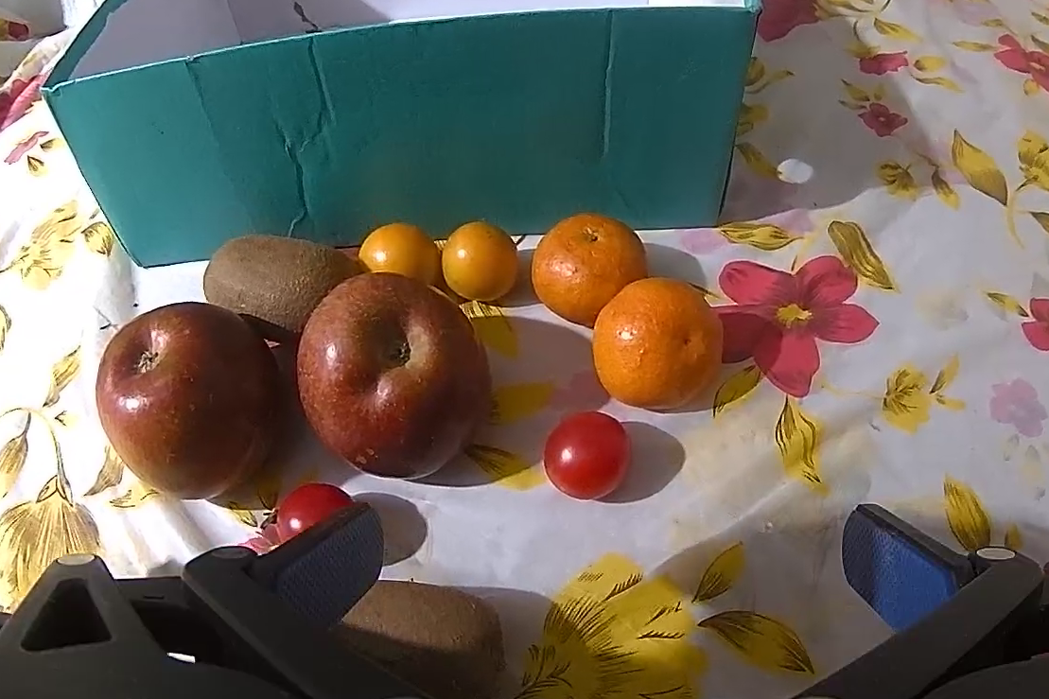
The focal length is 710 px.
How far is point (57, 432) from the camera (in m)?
0.237
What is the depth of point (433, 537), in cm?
22.8
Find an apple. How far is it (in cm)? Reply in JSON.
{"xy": [393, 371], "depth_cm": 21.1}
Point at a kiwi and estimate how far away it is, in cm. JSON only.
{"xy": [271, 281], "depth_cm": 24.2}
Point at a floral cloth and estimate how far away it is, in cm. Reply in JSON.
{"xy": [1003, 294], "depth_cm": 30.5}
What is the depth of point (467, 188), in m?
0.278
